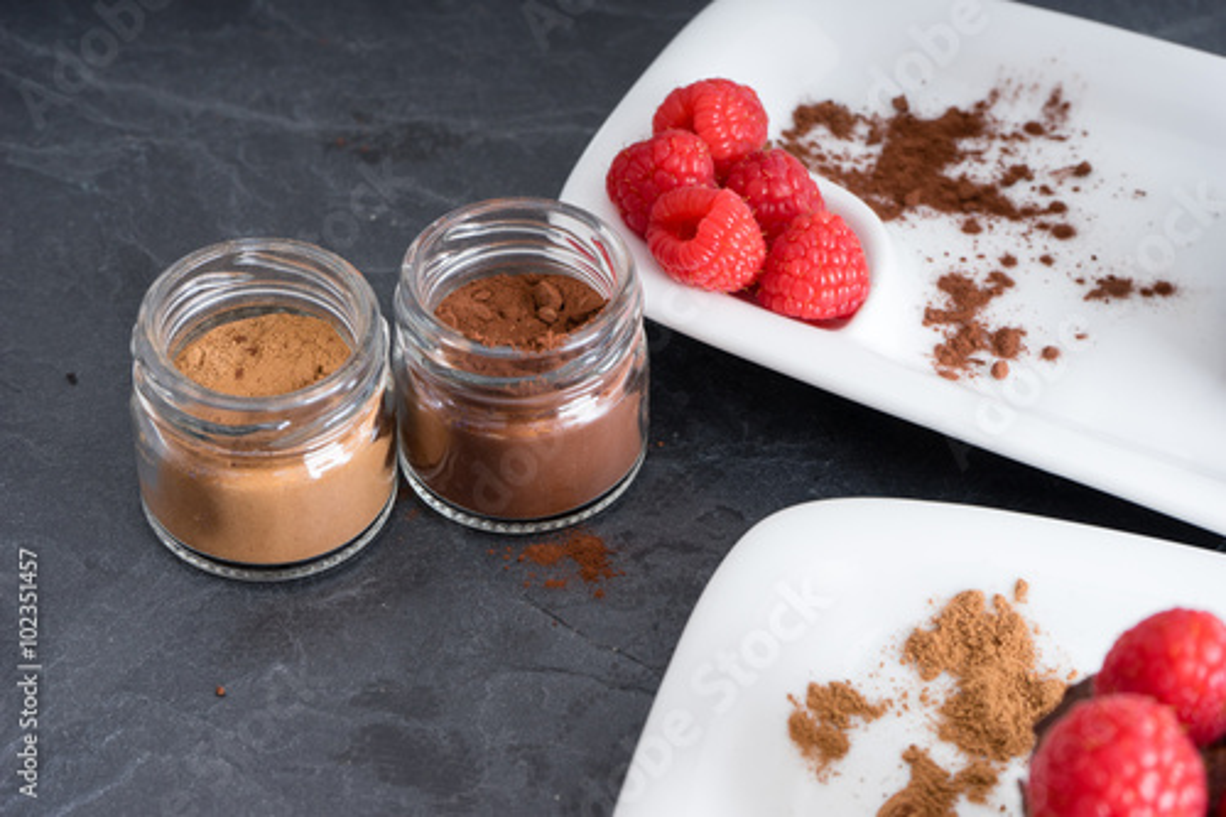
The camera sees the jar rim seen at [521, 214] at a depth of 17 in.
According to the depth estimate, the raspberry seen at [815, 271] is 17 in from the camera.
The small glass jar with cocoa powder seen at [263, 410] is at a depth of 15 in.
